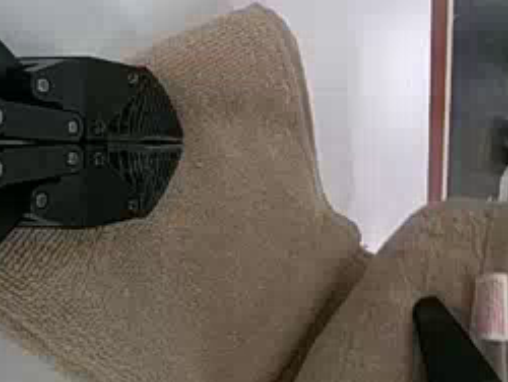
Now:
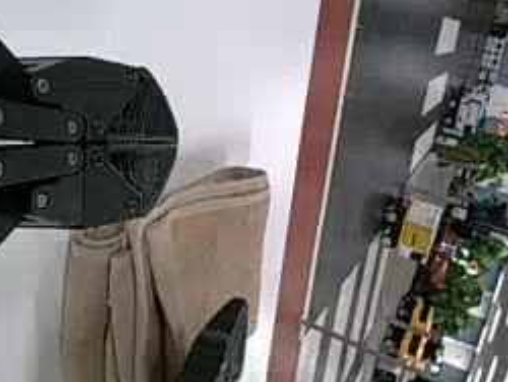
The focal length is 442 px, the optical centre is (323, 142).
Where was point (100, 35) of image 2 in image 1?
out of view
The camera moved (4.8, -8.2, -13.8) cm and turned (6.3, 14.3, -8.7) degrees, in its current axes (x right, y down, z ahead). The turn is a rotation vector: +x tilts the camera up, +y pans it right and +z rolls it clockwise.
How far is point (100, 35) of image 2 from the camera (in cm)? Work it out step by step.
Match in image 1: out of view, so can't triangulate
Depth ≈ 27.9 cm
